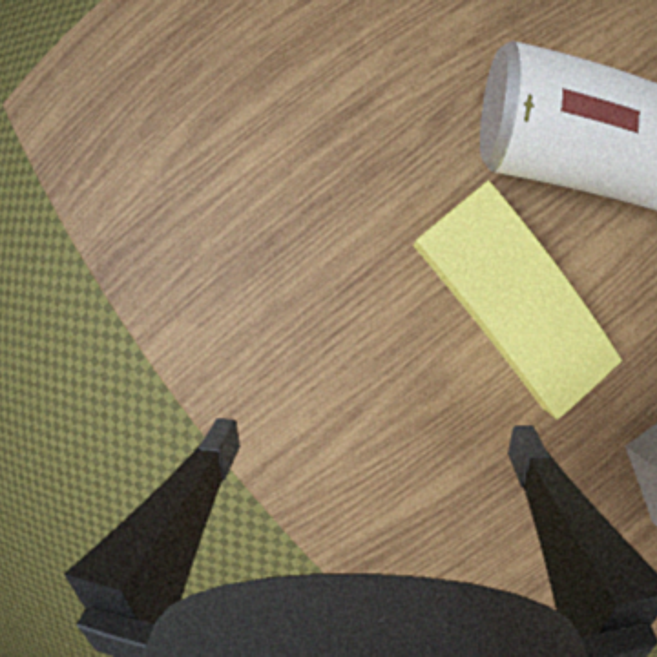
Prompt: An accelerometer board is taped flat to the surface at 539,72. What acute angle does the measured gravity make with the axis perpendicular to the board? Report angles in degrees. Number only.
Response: 10

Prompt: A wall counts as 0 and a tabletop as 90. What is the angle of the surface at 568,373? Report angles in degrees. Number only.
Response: 90

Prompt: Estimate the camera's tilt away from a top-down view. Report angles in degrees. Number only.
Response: 9

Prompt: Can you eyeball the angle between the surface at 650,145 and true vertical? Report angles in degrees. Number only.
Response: 65

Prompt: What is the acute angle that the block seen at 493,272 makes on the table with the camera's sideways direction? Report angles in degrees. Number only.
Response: 50

